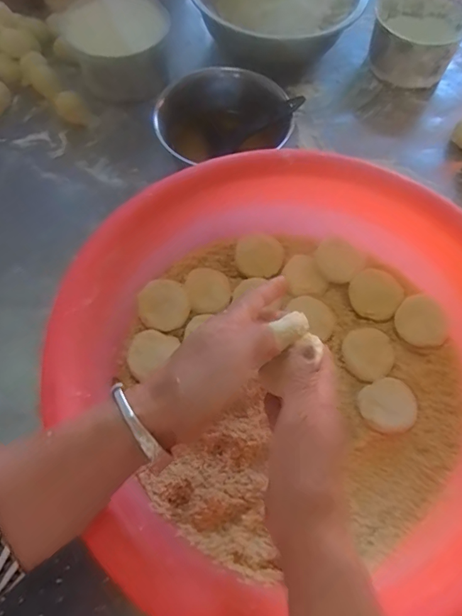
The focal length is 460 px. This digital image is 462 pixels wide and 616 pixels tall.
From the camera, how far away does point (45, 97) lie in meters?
0.69

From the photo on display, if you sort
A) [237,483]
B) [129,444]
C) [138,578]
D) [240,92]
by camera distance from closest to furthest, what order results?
[129,444] < [138,578] < [237,483] < [240,92]

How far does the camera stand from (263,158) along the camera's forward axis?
47.9 centimetres

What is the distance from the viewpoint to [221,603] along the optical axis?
0.34 meters

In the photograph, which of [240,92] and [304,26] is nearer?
[240,92]

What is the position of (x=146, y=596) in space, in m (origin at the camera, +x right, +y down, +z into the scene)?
(-0.057, 0.195, 0.326)

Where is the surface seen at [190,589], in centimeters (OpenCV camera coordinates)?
(-2.8, 19.9, 34.1)

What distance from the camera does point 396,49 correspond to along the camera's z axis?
0.66 m

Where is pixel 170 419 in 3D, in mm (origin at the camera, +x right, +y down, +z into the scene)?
(-40, 74, 311)

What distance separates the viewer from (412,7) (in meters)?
0.70

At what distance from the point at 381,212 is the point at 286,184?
0.363ft

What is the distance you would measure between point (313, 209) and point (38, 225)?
1.198ft

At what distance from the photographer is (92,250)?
42.5 centimetres

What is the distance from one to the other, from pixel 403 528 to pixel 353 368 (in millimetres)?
155

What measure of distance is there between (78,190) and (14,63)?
0.25 m

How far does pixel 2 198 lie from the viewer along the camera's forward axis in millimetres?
628

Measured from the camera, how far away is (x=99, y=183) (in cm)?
62.7

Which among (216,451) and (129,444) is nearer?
(129,444)

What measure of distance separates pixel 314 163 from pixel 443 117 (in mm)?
359

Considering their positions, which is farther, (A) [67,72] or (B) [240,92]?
(A) [67,72]

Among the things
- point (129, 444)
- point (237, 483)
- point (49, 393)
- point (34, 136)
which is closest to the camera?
point (129, 444)

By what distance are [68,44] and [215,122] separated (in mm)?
281

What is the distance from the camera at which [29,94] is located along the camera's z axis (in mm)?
706
